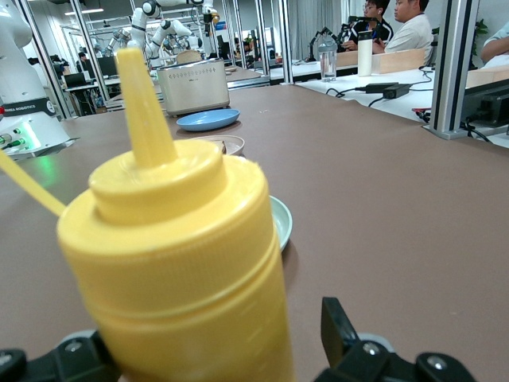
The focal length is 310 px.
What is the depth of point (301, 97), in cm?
119.0
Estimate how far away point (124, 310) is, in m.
0.081
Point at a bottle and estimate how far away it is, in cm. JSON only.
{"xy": [169, 242], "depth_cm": 7.4}
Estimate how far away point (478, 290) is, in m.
0.249
